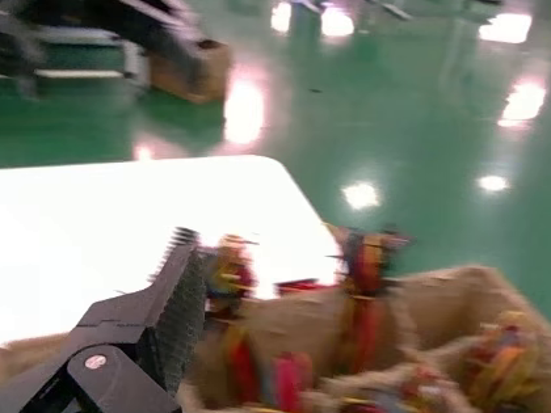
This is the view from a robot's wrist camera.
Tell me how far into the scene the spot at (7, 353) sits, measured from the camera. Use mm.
393 millimeters.
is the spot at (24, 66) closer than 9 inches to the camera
No.
